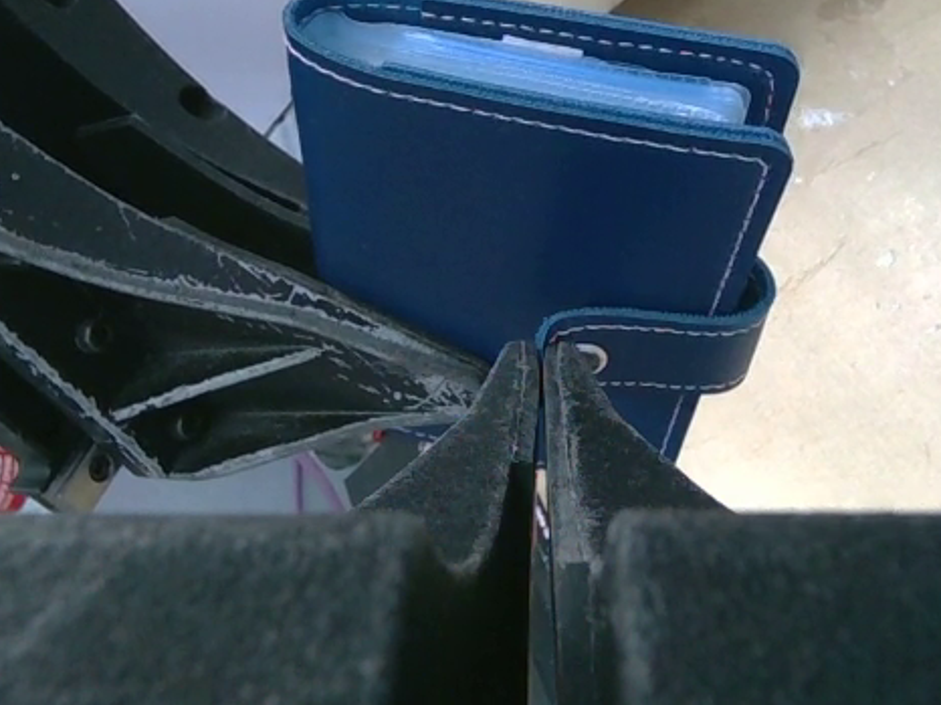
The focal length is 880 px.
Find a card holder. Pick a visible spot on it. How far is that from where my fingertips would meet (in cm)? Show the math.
Where the fingertips would meet: at (542, 356), depth ≈ 15.0 cm
Card holder: at (526, 217), depth ≈ 13.8 cm
Ahead = object depth − fingertip depth = 13.8 − 15.0 = -1.2 cm
Right of the fingertips ≈ -0.2 cm
Down from the fingertips ≈ -2.3 cm
Straight-line distance = √(ahead² + right² + down²) = √((-1.2)² + (-0.2)² + (-2.3)²) = 2.6 cm
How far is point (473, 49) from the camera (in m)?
0.130
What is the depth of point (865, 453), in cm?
38.9
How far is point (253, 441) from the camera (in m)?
0.186
